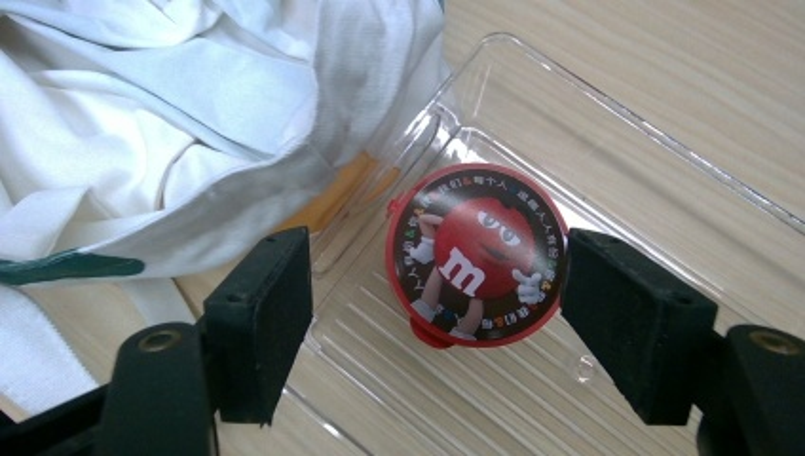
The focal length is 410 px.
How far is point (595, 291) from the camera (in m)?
0.09
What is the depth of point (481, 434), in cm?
20.3
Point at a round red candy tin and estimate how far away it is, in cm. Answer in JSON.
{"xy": [477, 230], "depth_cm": 14.1}
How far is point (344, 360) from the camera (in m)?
0.21
